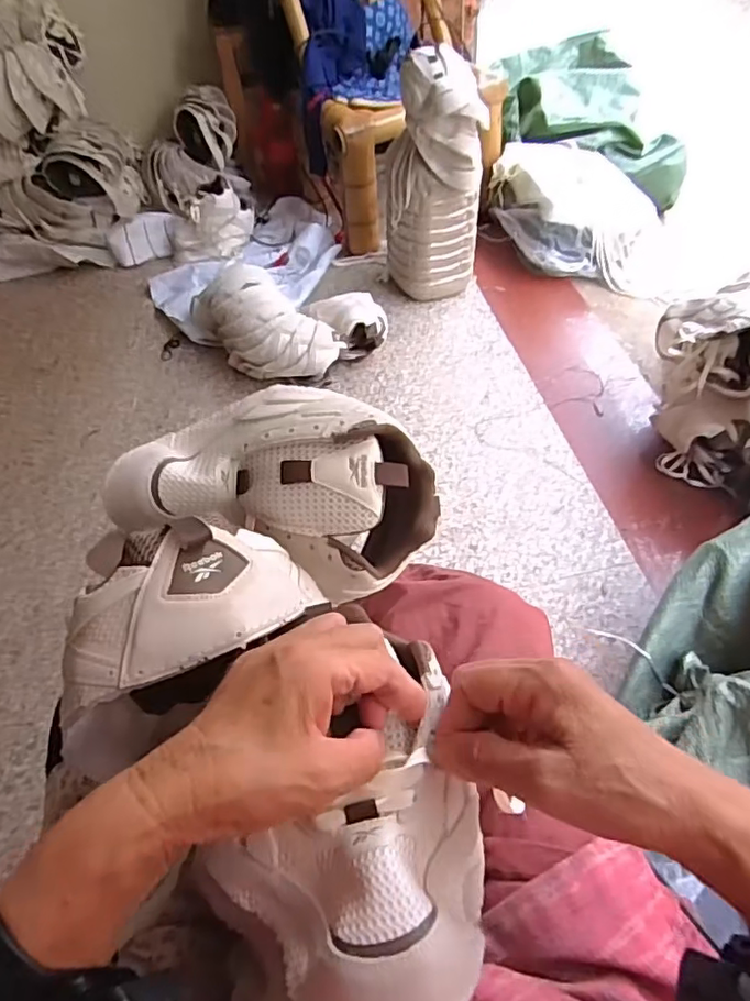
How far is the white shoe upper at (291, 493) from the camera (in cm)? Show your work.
Opposite edges: (143, 444), (430, 542)
Physical size ≈ 20.8 cm
Size in the image = √((430 − 143)² + (542 − 444)²) = 303 px
Focal length ≈ 620 px
Depth = focal length × physical size / size in the image = 620 × 20.8 / 303 = 42.6 cm
